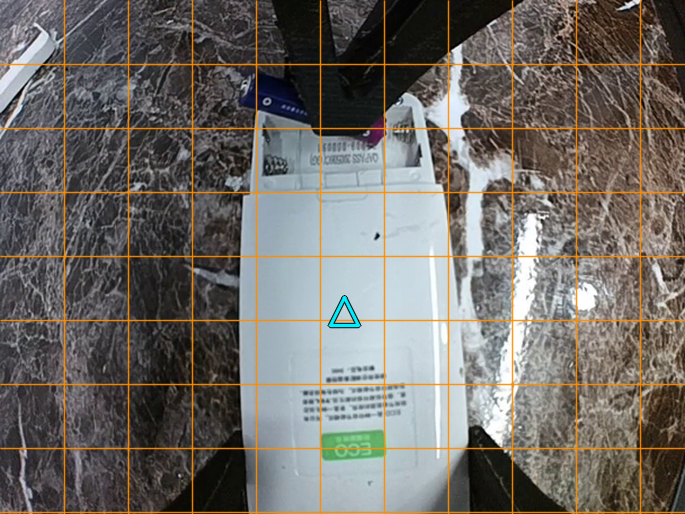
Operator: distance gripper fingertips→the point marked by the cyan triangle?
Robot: 1.5 in
